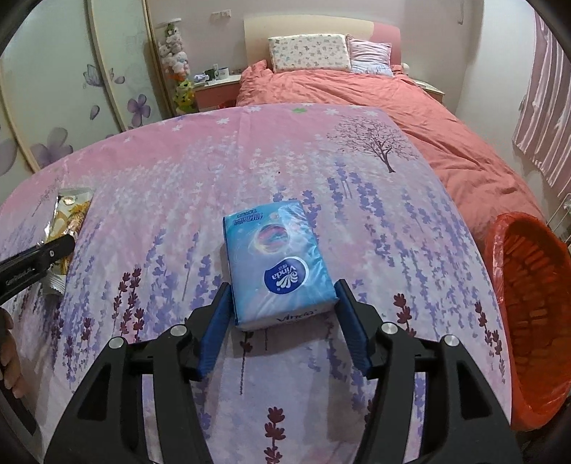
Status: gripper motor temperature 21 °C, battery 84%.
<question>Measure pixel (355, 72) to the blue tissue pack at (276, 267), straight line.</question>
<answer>Close to 1.936 m.</answer>
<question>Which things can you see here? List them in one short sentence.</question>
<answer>I can see a blue packet, a shiny wrapped packet, black gripper fingers, a flowered pink cloth, a bed with pillows, curtains and an orange-red tub.</answer>
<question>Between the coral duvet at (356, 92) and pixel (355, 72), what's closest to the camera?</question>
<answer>The coral duvet at (356, 92) is closer to the camera.</answer>
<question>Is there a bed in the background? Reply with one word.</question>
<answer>Yes</answer>
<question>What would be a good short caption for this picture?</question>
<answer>Gripper at a blue packet in a bedroom</answer>
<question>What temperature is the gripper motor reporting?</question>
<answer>21 °C</answer>
